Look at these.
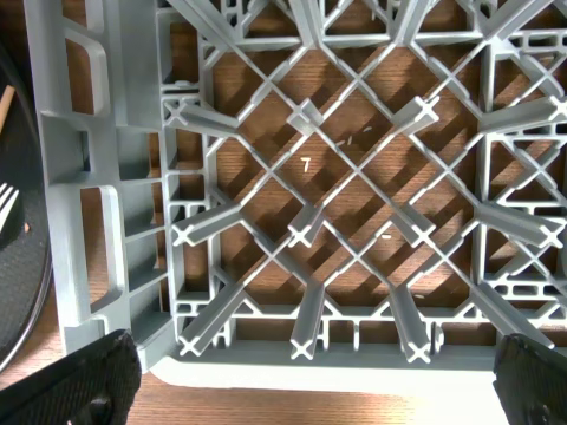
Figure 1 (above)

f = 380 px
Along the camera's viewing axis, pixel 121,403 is 91 millimeters out.
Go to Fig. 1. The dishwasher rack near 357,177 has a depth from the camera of 251 millimeters.
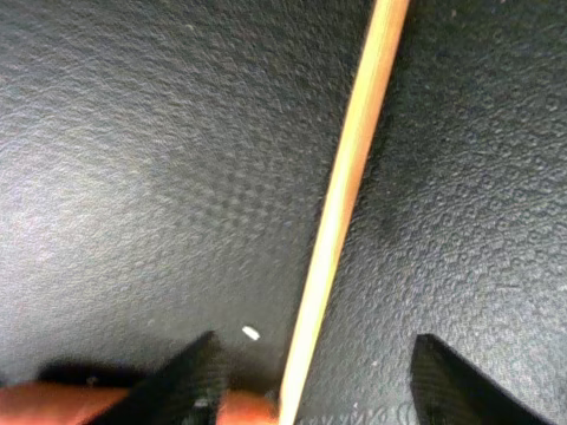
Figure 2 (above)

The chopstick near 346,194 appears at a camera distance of 111 millimeters.
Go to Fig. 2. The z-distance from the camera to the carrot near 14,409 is 166 millimeters.
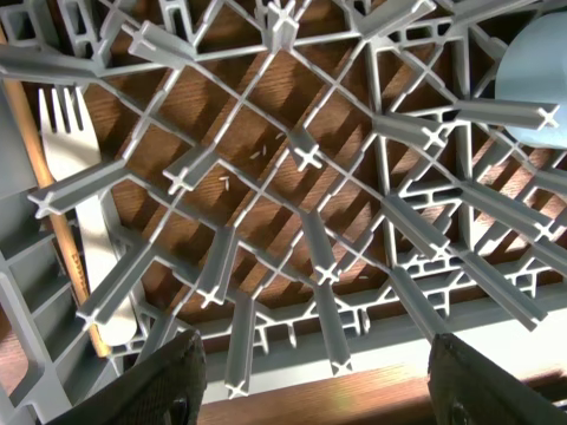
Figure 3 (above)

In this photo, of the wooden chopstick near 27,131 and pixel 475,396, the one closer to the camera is pixel 475,396.
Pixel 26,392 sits 207 millimeters from the camera.
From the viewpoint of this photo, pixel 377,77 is 222 millimeters away.
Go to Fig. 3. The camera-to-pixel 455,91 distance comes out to 231 millimeters.
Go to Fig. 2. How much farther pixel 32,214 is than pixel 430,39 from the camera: 56 millimeters.
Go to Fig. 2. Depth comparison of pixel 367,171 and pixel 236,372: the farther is pixel 236,372.
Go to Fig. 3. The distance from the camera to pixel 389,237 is 254 millimeters.
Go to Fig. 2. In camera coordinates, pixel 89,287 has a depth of 155 millimeters.
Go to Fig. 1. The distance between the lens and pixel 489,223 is 209 millimeters.
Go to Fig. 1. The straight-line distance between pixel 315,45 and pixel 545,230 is 163 millimeters.
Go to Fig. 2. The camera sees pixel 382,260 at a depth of 116 millimeters.
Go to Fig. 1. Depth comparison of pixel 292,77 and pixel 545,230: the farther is pixel 292,77.
